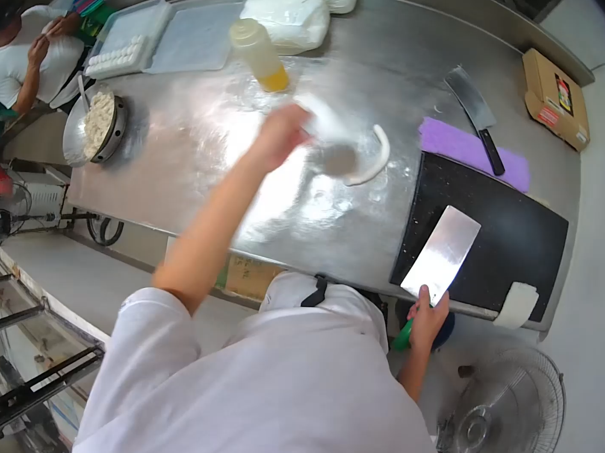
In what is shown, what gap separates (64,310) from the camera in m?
0.750

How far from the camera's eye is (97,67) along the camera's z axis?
1.918 feet

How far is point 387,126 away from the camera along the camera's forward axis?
0.563m

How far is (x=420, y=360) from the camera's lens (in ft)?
1.382

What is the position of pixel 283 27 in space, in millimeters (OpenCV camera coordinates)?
(-29, -460, 474)

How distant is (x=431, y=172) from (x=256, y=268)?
1.086 m

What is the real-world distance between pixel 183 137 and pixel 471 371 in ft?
4.252

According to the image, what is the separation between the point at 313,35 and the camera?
494 mm

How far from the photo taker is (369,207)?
0.586 m

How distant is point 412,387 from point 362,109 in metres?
0.617

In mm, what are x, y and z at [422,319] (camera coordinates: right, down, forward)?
(234, 171, 442)

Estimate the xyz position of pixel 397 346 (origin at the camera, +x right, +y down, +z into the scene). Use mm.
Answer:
(214, 254, 504)

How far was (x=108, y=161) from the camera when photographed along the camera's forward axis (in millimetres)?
673

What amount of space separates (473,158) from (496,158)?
0.237ft

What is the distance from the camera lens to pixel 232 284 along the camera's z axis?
1471 mm

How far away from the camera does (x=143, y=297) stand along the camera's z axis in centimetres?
25.2

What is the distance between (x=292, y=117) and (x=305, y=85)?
0.962 feet

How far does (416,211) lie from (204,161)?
0.522 m
